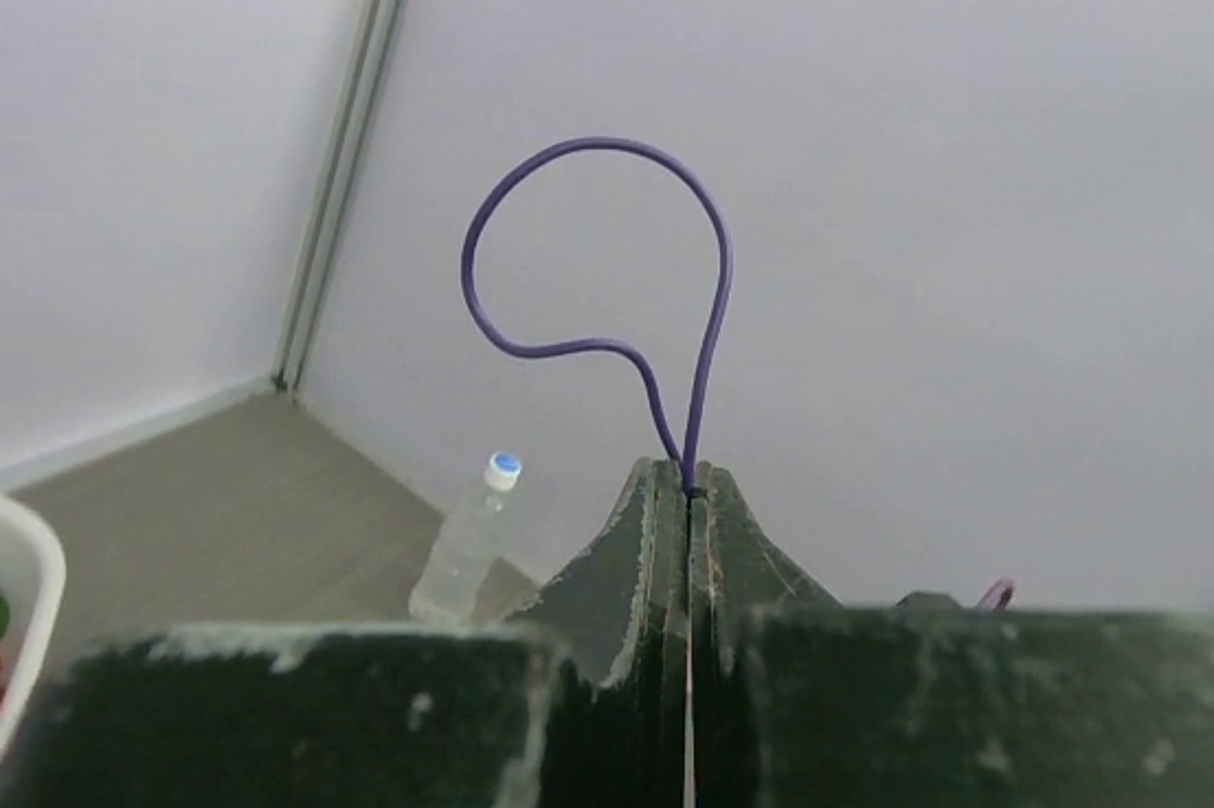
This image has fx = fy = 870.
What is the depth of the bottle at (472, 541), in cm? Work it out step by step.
Actual size ~ 6.4 cm
Edge pixels: (441, 527), (501, 554)
Apparent size = sqrt((501 - 441)**2 + (554 - 527)**2) = 66 px
Depth = focal length * actual size / apparent size = 870 * 6.4 / 66 = 84.4 cm
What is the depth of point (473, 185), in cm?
92.9
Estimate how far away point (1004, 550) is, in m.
0.814
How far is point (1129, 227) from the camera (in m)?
0.697
